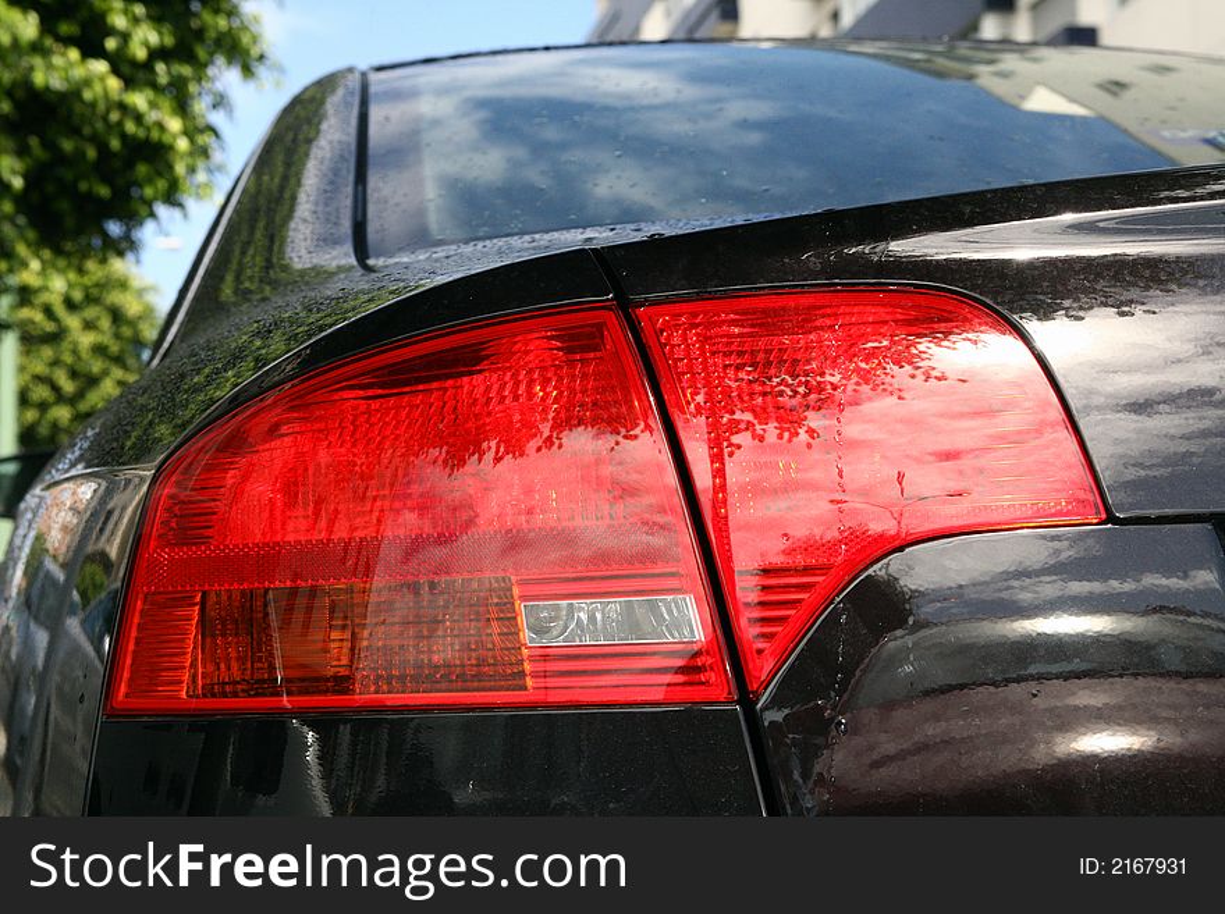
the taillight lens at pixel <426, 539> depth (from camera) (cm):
91.4
